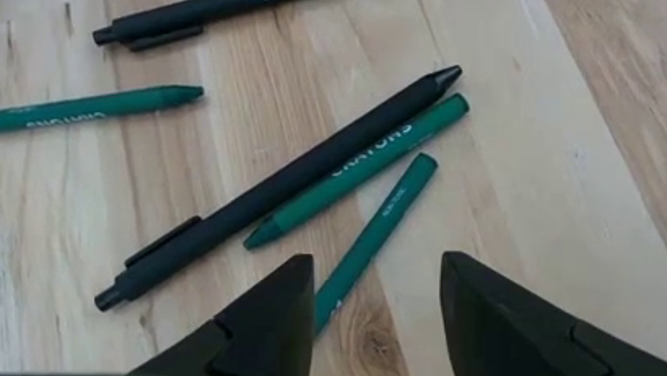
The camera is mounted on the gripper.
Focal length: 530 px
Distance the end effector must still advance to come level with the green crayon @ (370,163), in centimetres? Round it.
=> Roughly 7 cm
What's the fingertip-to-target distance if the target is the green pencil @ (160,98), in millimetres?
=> Roughly 123 mm
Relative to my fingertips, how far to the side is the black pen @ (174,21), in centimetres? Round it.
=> Left by 7 cm
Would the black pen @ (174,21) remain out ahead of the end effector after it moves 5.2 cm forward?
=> Yes
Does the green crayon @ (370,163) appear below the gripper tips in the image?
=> No
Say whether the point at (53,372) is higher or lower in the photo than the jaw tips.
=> Lower
